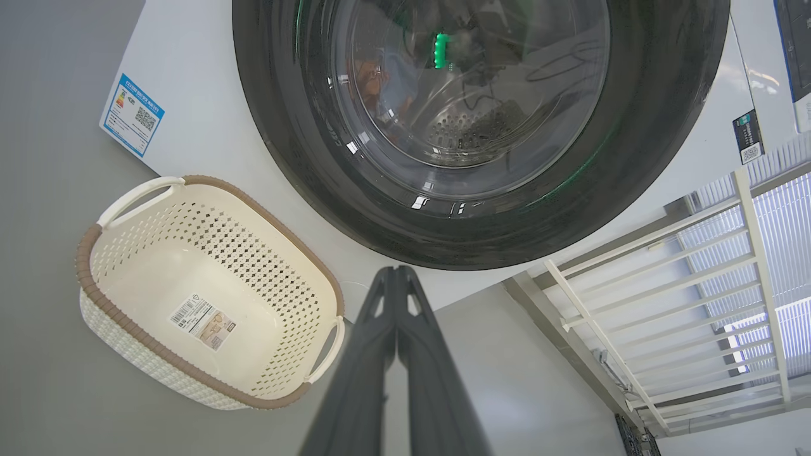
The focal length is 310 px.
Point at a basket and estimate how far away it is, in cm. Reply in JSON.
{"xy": [253, 253], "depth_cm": 48.1}
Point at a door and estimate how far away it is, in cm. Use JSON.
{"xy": [298, 159], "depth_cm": 36.9}
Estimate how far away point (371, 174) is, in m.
0.390
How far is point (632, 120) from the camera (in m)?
0.294
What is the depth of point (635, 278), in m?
1.327
